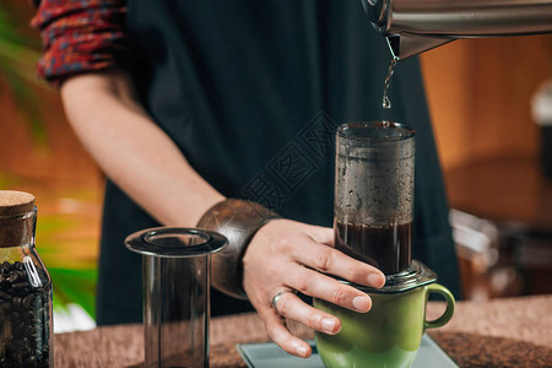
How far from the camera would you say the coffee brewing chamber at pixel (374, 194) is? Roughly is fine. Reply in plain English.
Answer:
About 978 millimeters.
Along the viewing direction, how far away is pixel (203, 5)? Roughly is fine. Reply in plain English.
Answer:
That's 1363 millimeters.
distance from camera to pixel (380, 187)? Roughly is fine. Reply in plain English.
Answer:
The camera is 976 millimeters from pixel (380, 187).
